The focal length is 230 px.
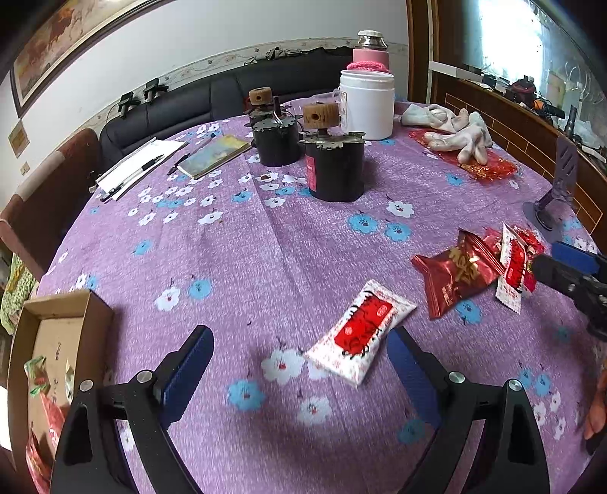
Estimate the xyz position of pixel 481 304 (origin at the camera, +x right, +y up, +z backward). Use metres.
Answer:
(0.141, -0.033, -0.138)

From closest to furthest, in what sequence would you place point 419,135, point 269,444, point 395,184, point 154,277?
point 269,444 < point 154,277 < point 395,184 < point 419,135

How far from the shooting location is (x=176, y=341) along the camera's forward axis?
148mm

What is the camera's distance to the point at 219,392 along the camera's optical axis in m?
0.125

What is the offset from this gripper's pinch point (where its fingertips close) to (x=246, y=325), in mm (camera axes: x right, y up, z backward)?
(-36, -8, -23)

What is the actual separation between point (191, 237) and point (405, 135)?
0.351m

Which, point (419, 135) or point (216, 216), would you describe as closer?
point (216, 216)

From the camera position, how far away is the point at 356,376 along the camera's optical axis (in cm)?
11.5

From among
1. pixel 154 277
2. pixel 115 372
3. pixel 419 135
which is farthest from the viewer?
pixel 419 135

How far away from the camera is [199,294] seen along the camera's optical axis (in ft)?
0.563

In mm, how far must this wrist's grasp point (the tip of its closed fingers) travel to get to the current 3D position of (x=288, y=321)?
23

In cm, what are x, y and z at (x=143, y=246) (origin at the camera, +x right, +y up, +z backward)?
(-17.4, 1.8, -21.8)

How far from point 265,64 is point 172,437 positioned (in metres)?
1.510

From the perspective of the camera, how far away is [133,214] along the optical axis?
26.5 cm

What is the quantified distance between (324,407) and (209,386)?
73mm

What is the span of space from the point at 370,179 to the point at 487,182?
176 millimetres

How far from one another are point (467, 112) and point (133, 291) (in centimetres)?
53.1

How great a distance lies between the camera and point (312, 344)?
0.141 meters

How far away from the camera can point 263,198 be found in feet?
0.766

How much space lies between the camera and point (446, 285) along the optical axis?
134 millimetres

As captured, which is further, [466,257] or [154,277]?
[154,277]

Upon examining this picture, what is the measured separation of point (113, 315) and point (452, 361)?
28.2 centimetres

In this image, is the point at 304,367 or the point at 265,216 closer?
the point at 304,367

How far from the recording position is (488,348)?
0.383 ft

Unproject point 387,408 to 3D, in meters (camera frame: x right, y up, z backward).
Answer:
(0.051, -0.086, -0.110)

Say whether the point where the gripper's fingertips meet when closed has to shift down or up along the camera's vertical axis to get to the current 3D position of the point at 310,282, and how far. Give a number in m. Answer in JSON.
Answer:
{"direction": "up", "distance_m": 0.020}

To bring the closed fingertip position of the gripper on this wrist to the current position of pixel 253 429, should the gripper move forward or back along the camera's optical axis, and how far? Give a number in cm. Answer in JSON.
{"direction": "back", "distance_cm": 2.1}
